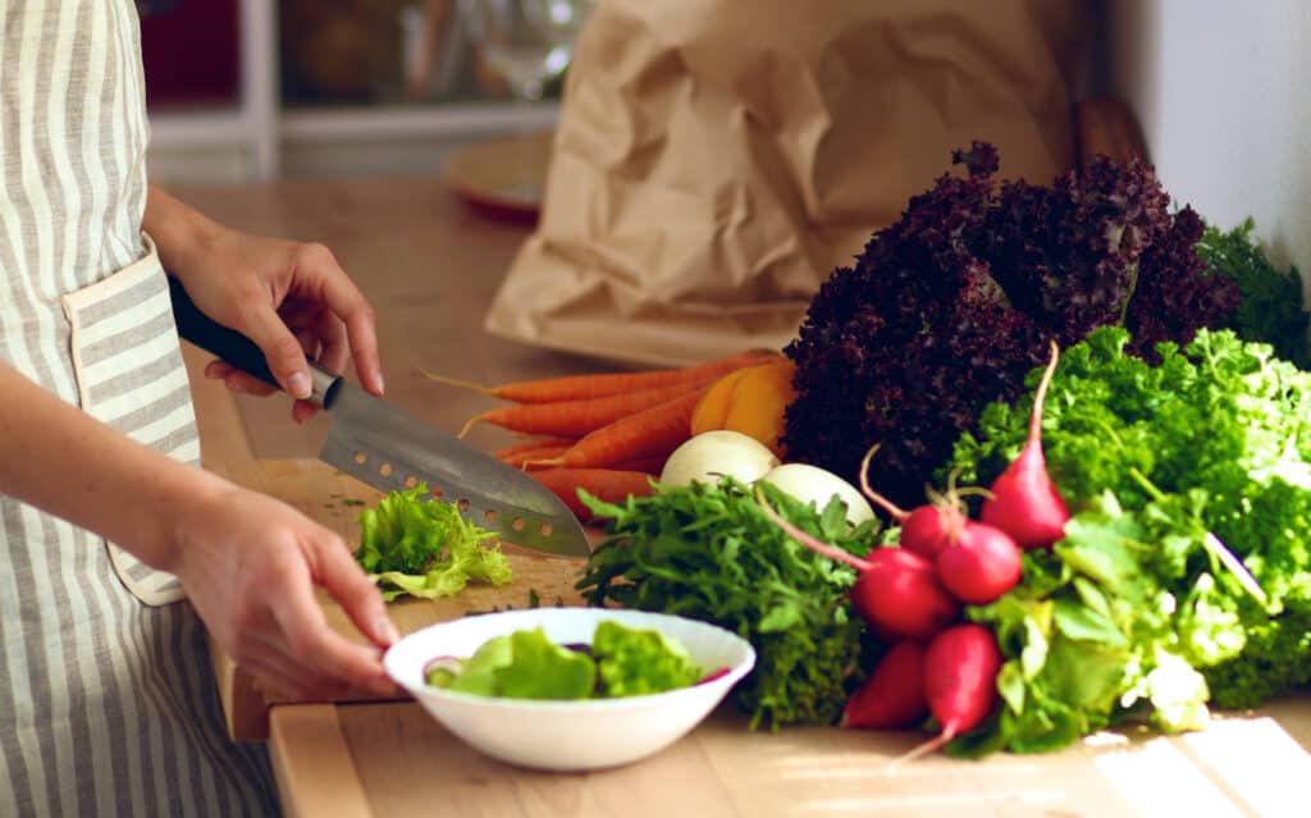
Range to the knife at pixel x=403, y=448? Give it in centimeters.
138.5

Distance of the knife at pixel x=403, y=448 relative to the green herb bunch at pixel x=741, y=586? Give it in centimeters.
25.5

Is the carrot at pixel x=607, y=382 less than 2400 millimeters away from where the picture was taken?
Yes.

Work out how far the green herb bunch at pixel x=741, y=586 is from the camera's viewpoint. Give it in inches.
47.4

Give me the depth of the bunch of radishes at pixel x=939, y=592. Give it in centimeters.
119.1

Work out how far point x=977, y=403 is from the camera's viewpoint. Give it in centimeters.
133.6

